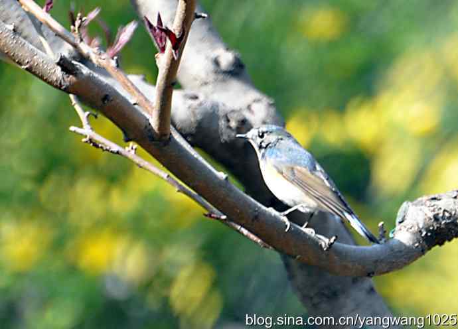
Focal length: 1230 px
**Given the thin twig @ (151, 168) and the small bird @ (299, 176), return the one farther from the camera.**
Looking at the thin twig @ (151, 168) and the small bird @ (299, 176), the one further back is the small bird.

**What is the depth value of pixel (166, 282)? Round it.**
Seen from the camera, pixel (166, 282) lies at a depth of 1.04m.

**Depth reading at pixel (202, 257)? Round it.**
From the viewpoint of this photo, pixel (202, 257) is 1.04m away.

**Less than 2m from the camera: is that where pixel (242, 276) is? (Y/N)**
Y

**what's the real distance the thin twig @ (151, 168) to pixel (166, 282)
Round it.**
The segment joining the thin twig @ (151, 168) and pixel (166, 282) has a length of 0.30m.

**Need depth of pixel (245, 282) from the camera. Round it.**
Pixel (245, 282) has a depth from the camera of 1.06m.

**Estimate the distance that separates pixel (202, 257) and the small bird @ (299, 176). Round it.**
Between pixel (202, 257) and the small bird @ (299, 176), the distance is 0.11m.

